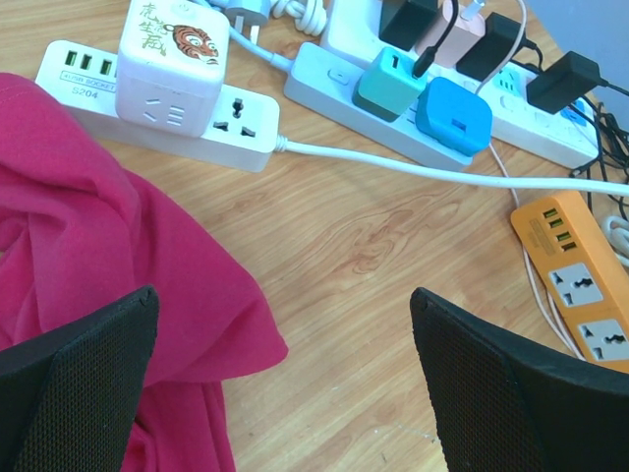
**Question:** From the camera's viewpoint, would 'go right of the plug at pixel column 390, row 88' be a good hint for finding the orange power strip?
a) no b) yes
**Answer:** b)

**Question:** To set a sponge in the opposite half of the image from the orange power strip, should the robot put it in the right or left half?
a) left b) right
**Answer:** a)

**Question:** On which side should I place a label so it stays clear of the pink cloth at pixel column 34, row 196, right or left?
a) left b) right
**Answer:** b)

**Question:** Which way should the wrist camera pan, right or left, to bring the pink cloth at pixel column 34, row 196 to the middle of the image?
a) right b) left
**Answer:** b)

